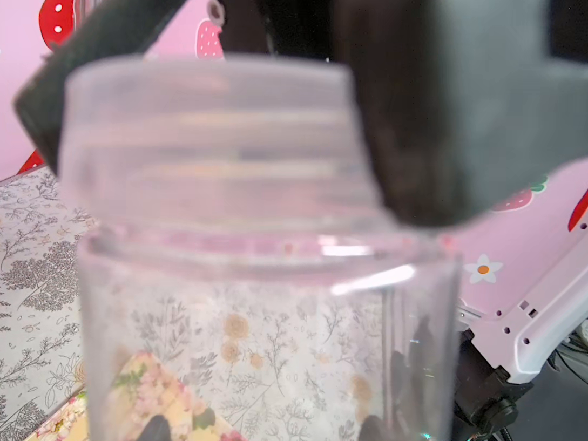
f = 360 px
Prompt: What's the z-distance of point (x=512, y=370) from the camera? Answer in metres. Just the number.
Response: 0.374

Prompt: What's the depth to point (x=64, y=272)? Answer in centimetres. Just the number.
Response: 48.3

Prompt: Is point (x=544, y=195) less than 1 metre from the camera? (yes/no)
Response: Yes

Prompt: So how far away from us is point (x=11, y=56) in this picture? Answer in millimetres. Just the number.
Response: 552

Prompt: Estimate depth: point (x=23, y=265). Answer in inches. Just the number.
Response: 18.5

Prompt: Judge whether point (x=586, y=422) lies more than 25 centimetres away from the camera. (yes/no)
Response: Yes

